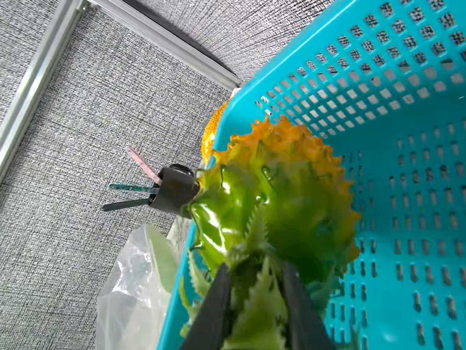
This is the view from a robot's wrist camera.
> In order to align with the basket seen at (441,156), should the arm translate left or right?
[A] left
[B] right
B
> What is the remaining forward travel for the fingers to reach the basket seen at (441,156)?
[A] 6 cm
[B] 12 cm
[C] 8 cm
C
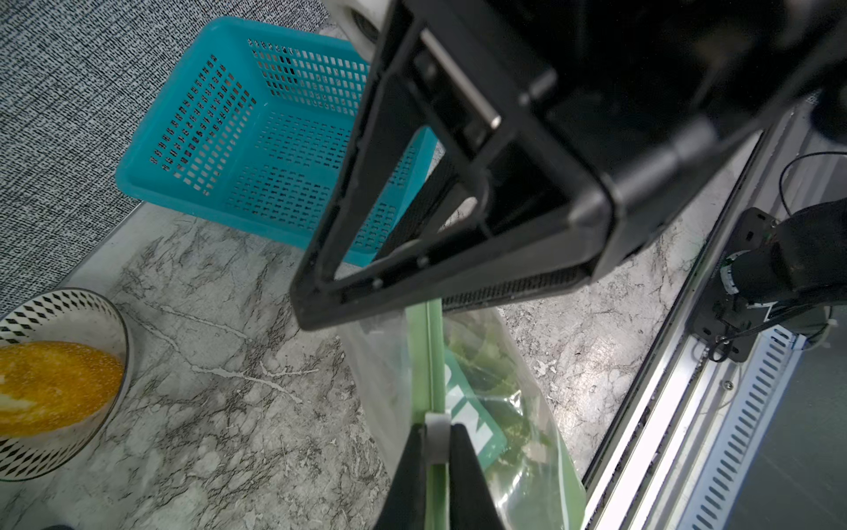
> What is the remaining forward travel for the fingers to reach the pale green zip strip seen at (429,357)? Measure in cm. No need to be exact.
1 cm
